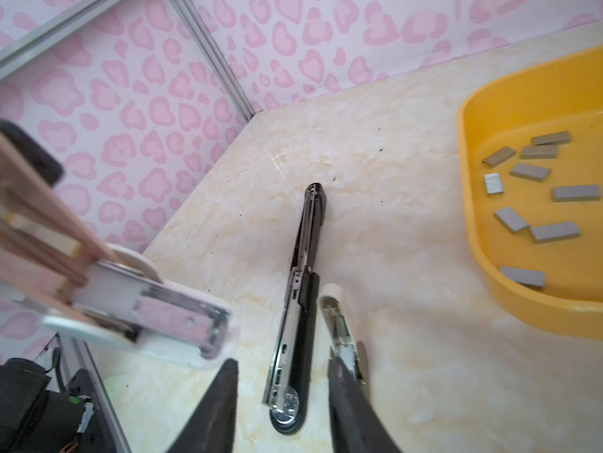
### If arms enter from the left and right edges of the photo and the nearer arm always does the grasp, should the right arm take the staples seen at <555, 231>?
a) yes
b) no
a

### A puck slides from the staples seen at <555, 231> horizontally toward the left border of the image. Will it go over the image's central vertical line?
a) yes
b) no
a

